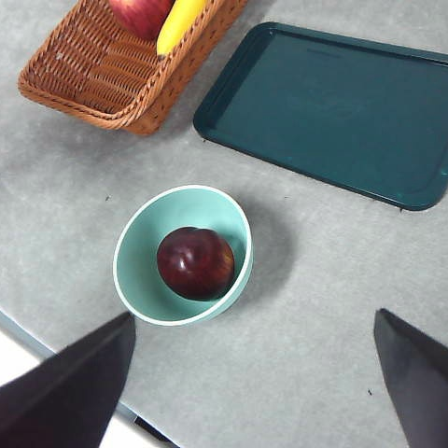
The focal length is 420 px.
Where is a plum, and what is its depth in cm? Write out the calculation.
Location: (196, 262)
Endpoints: (157, 263), (234, 263)
Span in pixels = 234 - 157 = 77 px
Physical span ≈ 6.4 cm
Depth = focal length × physical span / span in pixels = 420 × 6.4 / 77 = 34.9 cm
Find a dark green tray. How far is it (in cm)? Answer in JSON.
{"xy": [350, 106], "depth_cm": 41.4}
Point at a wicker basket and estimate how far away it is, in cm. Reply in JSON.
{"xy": [108, 70], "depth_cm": 53.3}
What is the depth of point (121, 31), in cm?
55.1
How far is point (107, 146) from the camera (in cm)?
48.9
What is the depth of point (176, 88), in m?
0.47
